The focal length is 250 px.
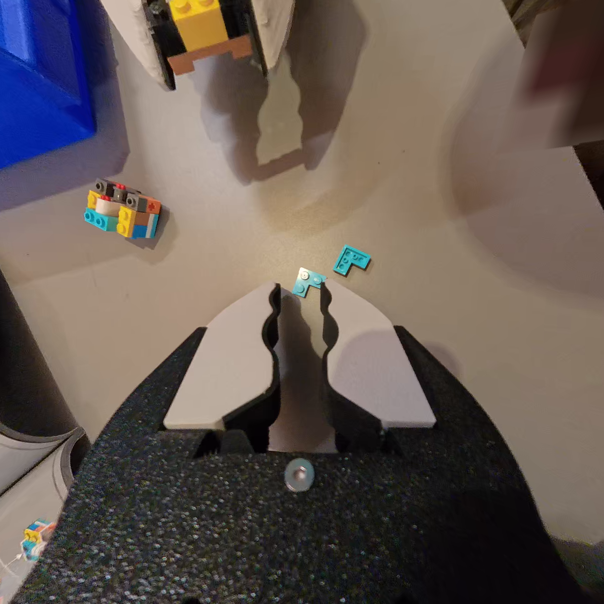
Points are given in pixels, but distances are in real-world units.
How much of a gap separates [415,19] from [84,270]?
262mm

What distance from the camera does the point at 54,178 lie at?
183mm

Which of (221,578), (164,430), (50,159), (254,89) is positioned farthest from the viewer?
(50,159)

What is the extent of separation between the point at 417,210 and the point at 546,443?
0.136 m

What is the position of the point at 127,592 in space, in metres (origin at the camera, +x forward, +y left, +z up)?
(0.037, 0.025, -0.042)

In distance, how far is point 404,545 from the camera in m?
0.041

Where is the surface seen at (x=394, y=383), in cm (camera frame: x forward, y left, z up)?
(7.3, -2.7, -2.4)

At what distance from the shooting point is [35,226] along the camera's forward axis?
7.22 inches

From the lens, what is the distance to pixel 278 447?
0.147 meters

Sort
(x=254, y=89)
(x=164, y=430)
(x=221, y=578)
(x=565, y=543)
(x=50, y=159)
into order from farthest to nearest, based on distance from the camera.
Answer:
1. (x=50, y=159)
2. (x=254, y=89)
3. (x=565, y=543)
4. (x=164, y=430)
5. (x=221, y=578)

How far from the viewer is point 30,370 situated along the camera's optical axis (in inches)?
6.95

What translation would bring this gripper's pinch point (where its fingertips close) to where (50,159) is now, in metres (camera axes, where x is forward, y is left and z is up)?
(0.041, 0.183, 0.095)

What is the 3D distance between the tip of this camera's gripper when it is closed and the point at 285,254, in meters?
0.024

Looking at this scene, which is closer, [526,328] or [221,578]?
[221,578]

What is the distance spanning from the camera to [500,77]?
0.459ft

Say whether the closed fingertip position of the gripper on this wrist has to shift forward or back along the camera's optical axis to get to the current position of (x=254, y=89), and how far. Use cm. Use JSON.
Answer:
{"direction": "forward", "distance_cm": 1.9}

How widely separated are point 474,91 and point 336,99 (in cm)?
7.7

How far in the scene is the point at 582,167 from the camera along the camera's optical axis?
0.429 ft

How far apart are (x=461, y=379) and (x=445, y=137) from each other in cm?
13.4

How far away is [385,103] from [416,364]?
0.505ft

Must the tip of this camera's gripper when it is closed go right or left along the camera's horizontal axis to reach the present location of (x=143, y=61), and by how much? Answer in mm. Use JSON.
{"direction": "left", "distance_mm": 60}

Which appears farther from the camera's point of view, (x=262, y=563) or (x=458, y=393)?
(x=458, y=393)

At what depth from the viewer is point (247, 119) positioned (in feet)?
0.534

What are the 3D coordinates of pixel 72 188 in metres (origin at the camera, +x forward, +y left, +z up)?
(0.181, 0.163, 0.081)

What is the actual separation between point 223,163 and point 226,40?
2.88 inches

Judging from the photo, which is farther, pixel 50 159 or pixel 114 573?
pixel 50 159

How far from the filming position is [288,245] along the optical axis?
15.4 cm
